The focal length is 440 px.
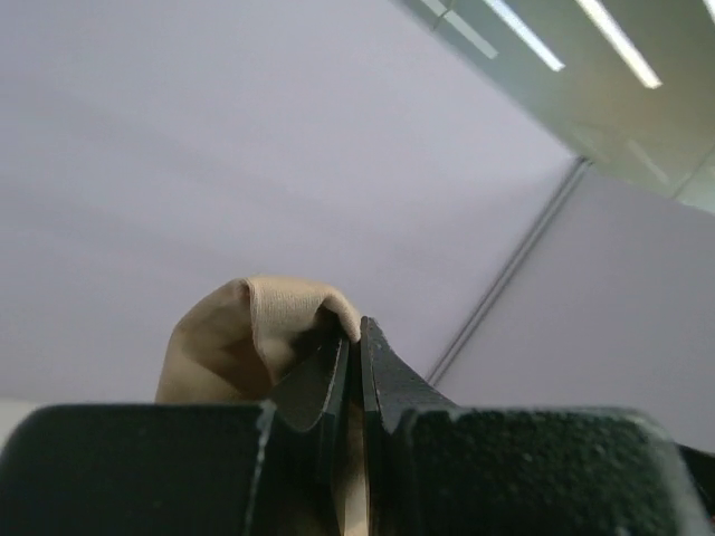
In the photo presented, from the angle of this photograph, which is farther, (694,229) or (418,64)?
(694,229)

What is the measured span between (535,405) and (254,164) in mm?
804

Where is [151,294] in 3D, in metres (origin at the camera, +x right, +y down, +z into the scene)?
(-0.377, 0.035, 0.786)

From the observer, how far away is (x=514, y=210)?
3.410 feet

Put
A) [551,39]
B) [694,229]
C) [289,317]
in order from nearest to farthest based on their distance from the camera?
[289,317], [694,229], [551,39]

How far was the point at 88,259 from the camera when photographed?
71.4cm

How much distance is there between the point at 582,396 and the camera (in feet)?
3.061

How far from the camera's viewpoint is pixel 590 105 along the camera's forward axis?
142.9 centimetres

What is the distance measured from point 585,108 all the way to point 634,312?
0.831 m

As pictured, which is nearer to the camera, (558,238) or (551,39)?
(558,238)

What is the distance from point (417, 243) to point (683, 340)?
0.545m

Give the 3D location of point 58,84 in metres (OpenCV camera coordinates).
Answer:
(-0.396, -0.250, 0.569)

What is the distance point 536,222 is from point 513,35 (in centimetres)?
52.7

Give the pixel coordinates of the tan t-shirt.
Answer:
[251,324]

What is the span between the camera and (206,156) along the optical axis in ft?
2.248

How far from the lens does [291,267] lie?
86.1 centimetres

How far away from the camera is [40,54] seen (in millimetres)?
545

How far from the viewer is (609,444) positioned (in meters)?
0.032
